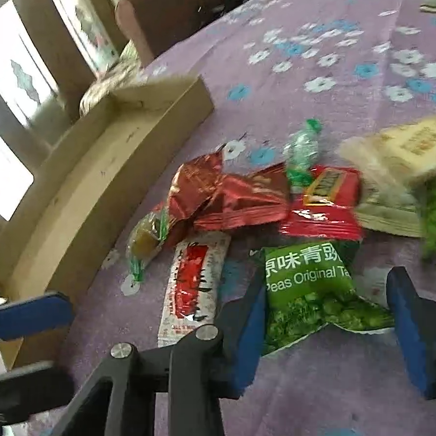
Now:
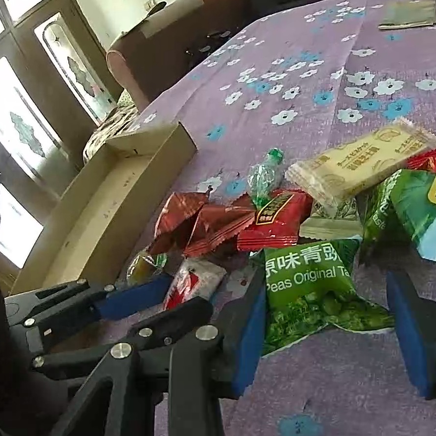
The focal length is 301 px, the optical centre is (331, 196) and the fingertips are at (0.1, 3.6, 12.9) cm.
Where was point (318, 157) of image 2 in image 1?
[377, 135]
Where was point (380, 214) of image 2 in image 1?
out of view
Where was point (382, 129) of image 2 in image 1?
out of view
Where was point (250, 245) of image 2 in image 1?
[296, 227]
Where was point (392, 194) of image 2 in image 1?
out of view
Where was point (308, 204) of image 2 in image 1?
[358, 187]
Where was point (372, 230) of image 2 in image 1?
out of view
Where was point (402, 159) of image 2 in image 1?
out of view
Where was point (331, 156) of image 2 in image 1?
[392, 135]
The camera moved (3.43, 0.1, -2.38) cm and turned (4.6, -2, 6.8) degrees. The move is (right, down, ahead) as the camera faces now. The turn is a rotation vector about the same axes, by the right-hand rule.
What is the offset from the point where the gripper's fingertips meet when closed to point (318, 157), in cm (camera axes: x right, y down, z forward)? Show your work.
Same point in image 1: (377, 135)
Lens distortion: small
With the camera's turn undone = (377, 135) rotated by (-4.6, 2, -6.8) degrees = (381, 154)
Parallax in x = 381 - 318 = 63 px
Pixels from centre = 381 - 331 = 50 px
Depth = (focal length · move right - pixels from centre · move ahead) / parallax = (301 · 3.43 - 50 · (-2.38)) / 63 = (1032.43 - (-119)) / 63 = 1151.43 / 63 = 18.3 cm
Right of the camera = (x - centre x) · depth / focal length = (318 - 331) · 18.3 / 301 = -0.8 cm
Down from the camera = (y - centre y) · depth / focal length = (157 - 196) · 18.3 / 301 = -2.4 cm
From the fingertips = (right, down, depth) - fingertips = (-0.8, -2.4, 18.3) - (0.1, 3.6, 12.9) = (-0.9, -6.0, 5.4) cm
Between the fingers? no
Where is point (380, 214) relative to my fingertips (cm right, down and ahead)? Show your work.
Same point in image 1: out of view, so can't triangulate
Depth ≈ 13.3 cm
Right of the camera = (x - centre x) · depth / focal length = (380 - 331) · 13.3 / 301 = 2.2 cm
Down from the camera = (y - centre y) · depth / focal length = (214 - 196) · 13.3 / 301 = 0.8 cm
From the fingertips = (right, down, depth) - fingertips = (2.2, 0.8, 13.3) - (0.1, 3.6, 12.9) = (2.1, -2.8, 0.4) cm
Between the fingers? no
